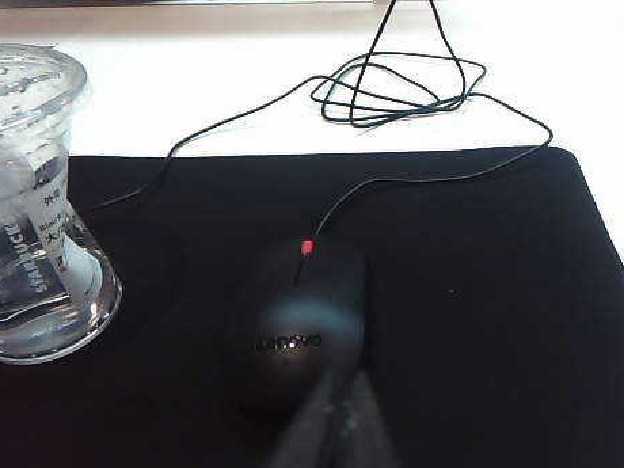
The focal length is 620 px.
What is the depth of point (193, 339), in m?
0.285
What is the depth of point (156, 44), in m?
0.619
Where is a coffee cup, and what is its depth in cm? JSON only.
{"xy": [25, 208], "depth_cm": 23.7}
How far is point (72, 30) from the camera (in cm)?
65.9
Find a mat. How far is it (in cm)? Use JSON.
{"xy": [506, 297], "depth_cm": 30.2}
